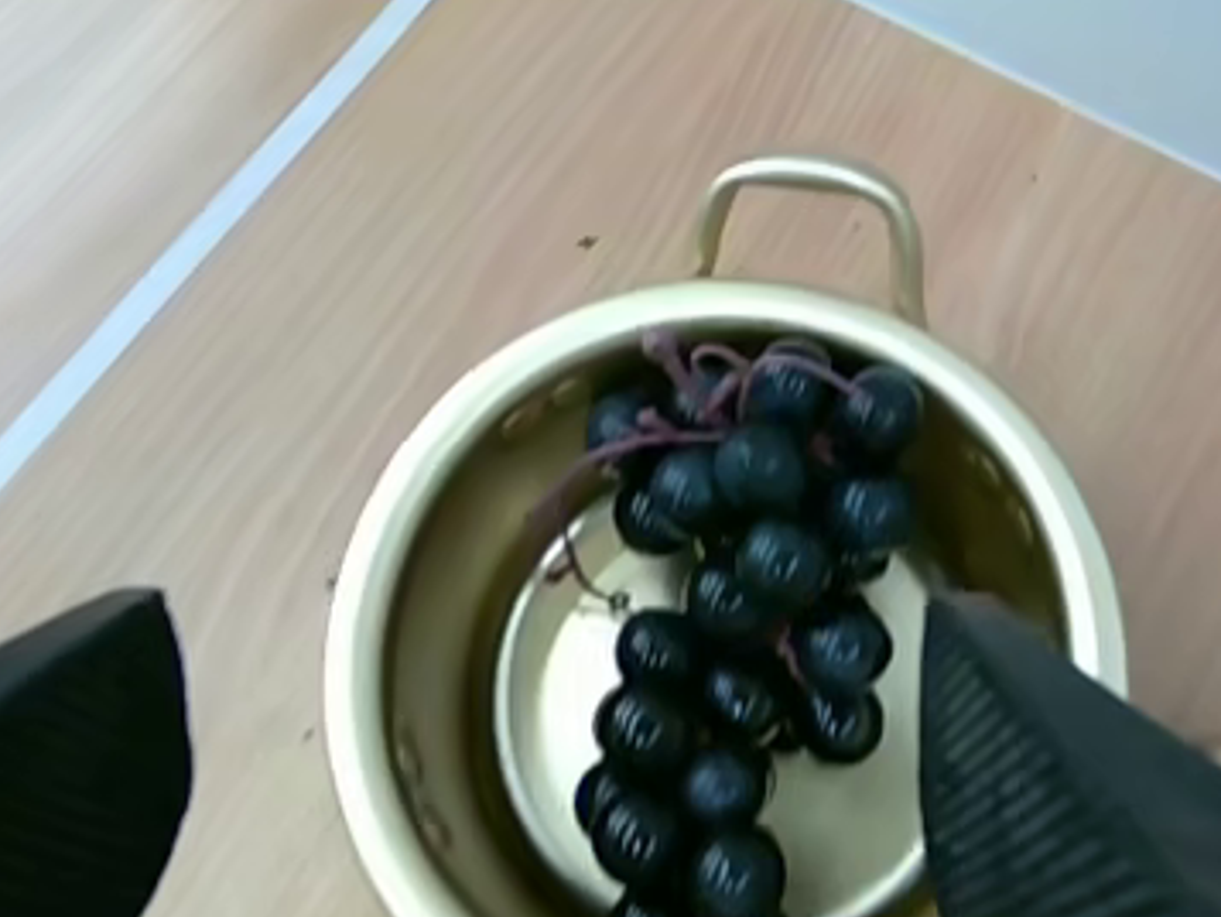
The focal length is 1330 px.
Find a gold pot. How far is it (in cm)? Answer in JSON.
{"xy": [466, 662], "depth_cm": 31.9}
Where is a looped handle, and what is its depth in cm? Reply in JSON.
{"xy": [733, 183], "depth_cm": 30.5}
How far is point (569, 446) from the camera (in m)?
0.324
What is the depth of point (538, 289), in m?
0.394
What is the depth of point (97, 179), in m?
0.423
